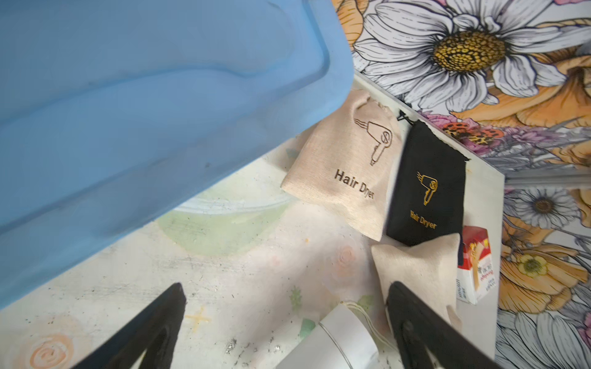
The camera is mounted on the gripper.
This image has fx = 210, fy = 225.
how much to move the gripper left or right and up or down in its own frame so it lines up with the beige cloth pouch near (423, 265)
The in-plane displacement from the gripper axis to the beige cloth pouch near (423, 265) amounts to 227 mm right and 192 mm down.

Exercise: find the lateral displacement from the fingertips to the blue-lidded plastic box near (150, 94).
In the left-right direction, the blue-lidded plastic box is displaced from the claw by 70 mm left.

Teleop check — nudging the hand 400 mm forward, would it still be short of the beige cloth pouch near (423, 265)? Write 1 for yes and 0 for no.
0

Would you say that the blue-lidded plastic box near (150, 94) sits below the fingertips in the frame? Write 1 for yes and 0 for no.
0.

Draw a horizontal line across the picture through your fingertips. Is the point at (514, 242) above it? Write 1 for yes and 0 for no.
1.

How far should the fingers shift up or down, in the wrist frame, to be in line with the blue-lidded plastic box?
The end-effector-frame vertical offset from the gripper line to the blue-lidded plastic box comes out to 76 mm up.

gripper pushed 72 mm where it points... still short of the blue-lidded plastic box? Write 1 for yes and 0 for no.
0

